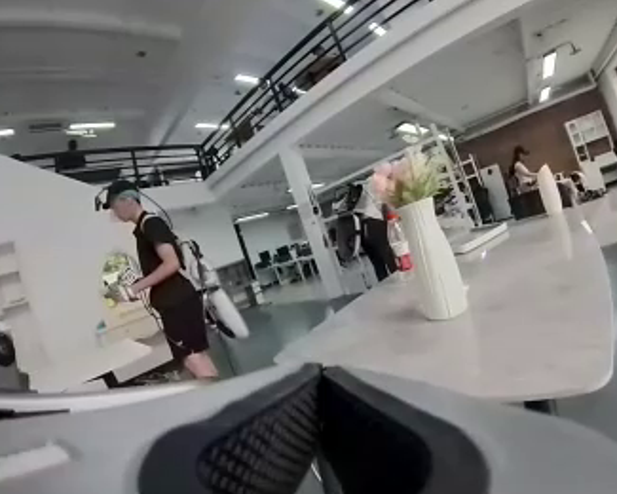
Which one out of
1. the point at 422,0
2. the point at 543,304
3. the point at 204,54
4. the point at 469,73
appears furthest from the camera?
the point at 204,54

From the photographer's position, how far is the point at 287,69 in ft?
13.32

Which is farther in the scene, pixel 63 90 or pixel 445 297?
pixel 63 90

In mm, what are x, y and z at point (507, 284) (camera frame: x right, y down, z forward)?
(446, 89, 565)

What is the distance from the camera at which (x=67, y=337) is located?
240.7cm

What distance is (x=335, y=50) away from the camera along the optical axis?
137.80 inches

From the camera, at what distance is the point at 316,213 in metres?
4.12

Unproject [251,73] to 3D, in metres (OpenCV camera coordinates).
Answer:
(-1.251, -3.712, 5.480)

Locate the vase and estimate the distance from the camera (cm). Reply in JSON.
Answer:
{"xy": [430, 259], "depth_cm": 52.8}

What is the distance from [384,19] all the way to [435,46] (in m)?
0.88

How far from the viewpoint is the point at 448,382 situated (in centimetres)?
33.9

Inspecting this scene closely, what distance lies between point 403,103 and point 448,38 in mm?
1545

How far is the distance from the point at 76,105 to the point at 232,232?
4.65 meters

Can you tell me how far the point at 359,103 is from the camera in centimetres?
335.3

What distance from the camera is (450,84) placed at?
3.73m

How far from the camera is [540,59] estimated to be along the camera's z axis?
3081 millimetres

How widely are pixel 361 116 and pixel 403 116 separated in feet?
3.46

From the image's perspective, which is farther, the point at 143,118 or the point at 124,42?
the point at 143,118
